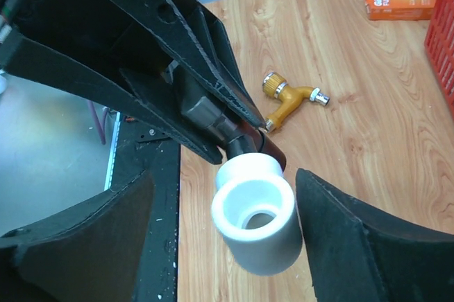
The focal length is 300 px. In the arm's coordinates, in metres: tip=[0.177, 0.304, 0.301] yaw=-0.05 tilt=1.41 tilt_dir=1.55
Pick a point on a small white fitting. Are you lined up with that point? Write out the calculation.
Small white fitting: at (253, 203)
Spot straight below the gripper: (258, 264)
Offset right in the picture ≈ 0.020 m
Offset up in the picture ≈ -0.018 m (as if seen from straight overhead; perspective puts the point's pixel above the landing spot)
Picture right, in the arm's axes = (cos(yaw), sin(yaw)) = (cos(-0.05), sin(-0.05)) = (0.999, -0.050)
Picture up, in the arm's axes = (-sin(yaw), cos(yaw)) = (0.050, 0.999)
Move = offset right × picture right + offset up × picture up = 0.020 × (0.999, -0.050) + (-0.018) × (0.050, 0.999) = (0.019, -0.019) m
Target = tip + move = (0.177, 0.304) + (0.019, -0.019) = (0.196, 0.285) m
Distance to move = √(0.019² + (-0.019)²) = 0.027 m
Lined up (within 0.02 m)? 0.027 ≥ 0.02, so no
